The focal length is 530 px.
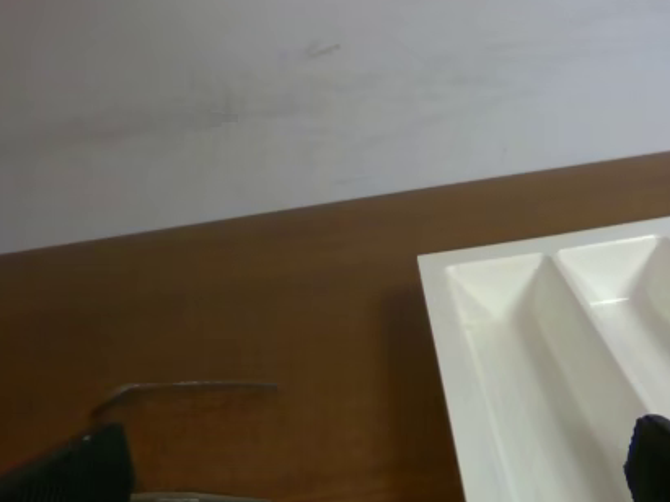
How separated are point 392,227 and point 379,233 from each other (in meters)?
0.016

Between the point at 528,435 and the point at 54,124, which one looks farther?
the point at 54,124

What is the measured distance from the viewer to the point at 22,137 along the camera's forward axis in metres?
0.605

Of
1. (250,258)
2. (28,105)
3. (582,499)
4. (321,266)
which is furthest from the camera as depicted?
(28,105)

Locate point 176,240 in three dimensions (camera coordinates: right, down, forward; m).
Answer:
(-0.175, -0.012, 0.612)

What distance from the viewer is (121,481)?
97 mm

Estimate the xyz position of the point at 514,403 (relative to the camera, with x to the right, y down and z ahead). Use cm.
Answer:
(10.9, 9.3, 31.1)

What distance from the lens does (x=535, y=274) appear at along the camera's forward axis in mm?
360

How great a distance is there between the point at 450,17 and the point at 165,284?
387 mm

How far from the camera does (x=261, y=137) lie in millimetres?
591

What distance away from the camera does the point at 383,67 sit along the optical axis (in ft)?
1.809

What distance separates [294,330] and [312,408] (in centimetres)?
9.0

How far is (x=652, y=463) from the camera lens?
0.082m

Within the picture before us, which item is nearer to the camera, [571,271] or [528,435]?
[528,435]

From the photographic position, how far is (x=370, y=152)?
593 mm

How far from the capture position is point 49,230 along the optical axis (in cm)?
65.3

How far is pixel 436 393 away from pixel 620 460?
11.2 cm

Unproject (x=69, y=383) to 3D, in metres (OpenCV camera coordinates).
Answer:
(-0.201, 0.101, 0.419)

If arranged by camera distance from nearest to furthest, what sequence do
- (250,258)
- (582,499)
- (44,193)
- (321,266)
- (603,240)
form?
1. (582,499)
2. (603,240)
3. (321,266)
4. (250,258)
5. (44,193)

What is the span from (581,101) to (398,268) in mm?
288

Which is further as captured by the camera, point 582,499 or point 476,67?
point 476,67

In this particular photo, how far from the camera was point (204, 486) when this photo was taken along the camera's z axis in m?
0.306

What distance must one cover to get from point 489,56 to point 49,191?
510 millimetres
